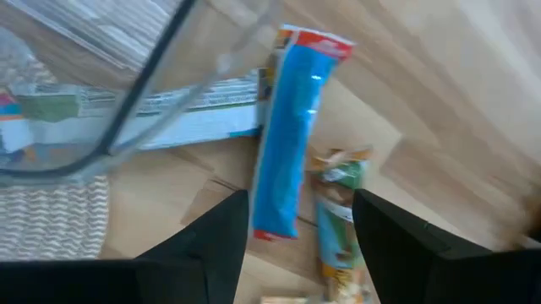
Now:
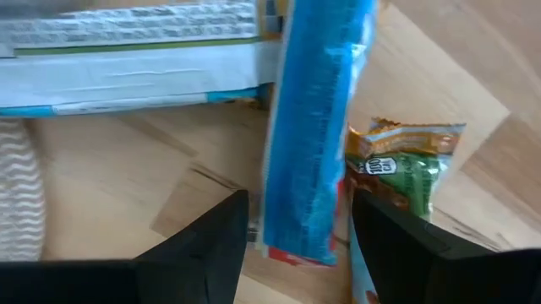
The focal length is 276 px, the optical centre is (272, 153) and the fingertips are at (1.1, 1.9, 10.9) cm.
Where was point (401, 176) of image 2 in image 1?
[346, 178]
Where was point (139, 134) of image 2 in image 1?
[178, 159]
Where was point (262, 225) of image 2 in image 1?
[251, 214]
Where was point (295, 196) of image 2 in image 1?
[275, 193]
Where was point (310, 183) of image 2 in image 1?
[284, 184]
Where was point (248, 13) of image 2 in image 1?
[254, 89]
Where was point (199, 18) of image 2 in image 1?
[227, 93]
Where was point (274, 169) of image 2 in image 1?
[262, 177]
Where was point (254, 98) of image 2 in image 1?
[253, 134]
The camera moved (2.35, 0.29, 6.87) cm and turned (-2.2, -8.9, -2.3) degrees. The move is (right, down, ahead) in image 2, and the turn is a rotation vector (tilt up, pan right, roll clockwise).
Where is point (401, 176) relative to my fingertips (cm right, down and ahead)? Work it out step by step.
In image 1: (346, 178)
Lens distortion: small
Corrected for the turn = (346, 178) rotated by (2.2, 8.9, 2.3) degrees = (393, 172)
Shift in x = 393 - 401 = -8 px, too small to triangulate
Depth by eye ≈ 10.6 cm
Right of the camera = (x - centre x) · depth / focal length = (401 - 272) · 10.6 / 276 = 5.0 cm
Down from the camera = (y - centre y) · depth / focal length = (176 - 153) · 10.6 / 276 = 0.9 cm
From the fingertips = (right, down, depth) - fingertips = (5.0, 0.9, 10.6) - (1.1, 1.9, 10.9) = (3.9, -1.0, -0.3) cm
If I closed now, would that point be between the fingertips? maybe
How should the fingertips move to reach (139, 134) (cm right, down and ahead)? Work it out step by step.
In image 1: (178, 159)
Lens distortion: small
Corrected for the turn = (178, 159) rotated by (2.2, 8.9, 2.3) degrees = (224, 146)
Shift in x = 224 - 139 = 85 px
Pixels from centre = 224 - 272 = -48 px
Depth = (focal length · move right - pixels from centre · move ahead) / shift = (276 · 2.35 - (-48) · 6.87) / 85 = (648.6 - (-329.76)) / 85 = 978.36 / 85 = 11.5 cm
Right of the camera = (x - centre x) · depth / focal length = (139 - 272) · 11.5 / 276 = -5.5 cm
Down from the camera = (y - centre y) · depth / focal length = (134 - 153) · 11.5 / 276 = -0.8 cm
From the fingertips = (right, down, depth) - fingertips = (-5.5, -0.8, 11.5) - (1.1, 1.9, 10.9) = (-6.6, -2.7, 0.6) cm
If I closed now, would that point be between the fingertips? no
